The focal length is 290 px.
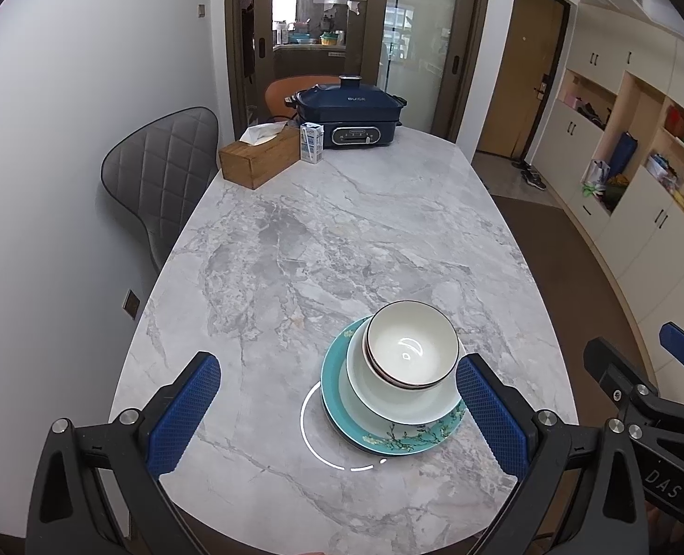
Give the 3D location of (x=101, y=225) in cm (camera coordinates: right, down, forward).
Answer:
(-80.0, -17.1, 70.1)

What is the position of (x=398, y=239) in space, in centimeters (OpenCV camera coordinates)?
(11.8, -8.0, 59.6)

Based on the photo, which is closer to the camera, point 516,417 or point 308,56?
point 516,417

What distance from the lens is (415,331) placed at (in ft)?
1.17

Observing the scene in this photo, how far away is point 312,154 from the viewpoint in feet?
2.48

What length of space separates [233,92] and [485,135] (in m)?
2.63

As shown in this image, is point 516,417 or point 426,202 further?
point 426,202

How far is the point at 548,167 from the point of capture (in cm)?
244.8

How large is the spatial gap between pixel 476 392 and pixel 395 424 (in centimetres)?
29.2

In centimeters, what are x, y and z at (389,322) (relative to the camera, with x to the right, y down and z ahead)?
(5.9, 5.6, 35.3)

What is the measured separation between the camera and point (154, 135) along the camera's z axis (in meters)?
0.72

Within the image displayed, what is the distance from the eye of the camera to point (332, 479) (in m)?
0.31

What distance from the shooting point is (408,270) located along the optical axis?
54.2 centimetres

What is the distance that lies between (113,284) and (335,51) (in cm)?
187.4

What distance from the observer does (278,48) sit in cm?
142.8

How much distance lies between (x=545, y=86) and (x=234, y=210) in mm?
3477

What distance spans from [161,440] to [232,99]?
2.04 metres

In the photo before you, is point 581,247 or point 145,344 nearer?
point 145,344

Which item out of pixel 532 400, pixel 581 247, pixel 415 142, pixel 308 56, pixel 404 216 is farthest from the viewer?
pixel 581 247

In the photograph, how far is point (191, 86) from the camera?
1.14 m

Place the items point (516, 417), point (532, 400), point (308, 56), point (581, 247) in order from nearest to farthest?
point (516, 417) < point (532, 400) < point (308, 56) < point (581, 247)

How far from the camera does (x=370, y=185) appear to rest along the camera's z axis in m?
0.72

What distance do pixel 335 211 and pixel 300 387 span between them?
1.303ft
